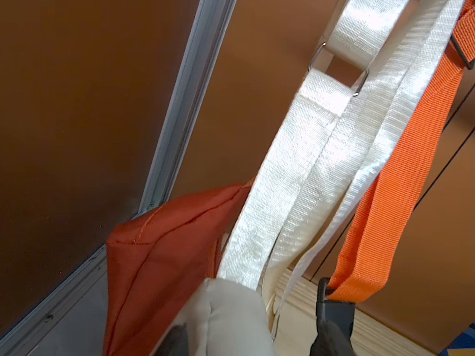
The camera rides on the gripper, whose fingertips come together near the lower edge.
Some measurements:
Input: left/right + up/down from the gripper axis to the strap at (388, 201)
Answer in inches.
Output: 4.1 inches right, then 2.0 inches down.
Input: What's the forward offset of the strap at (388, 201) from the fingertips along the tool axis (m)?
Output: 0.147 meters.
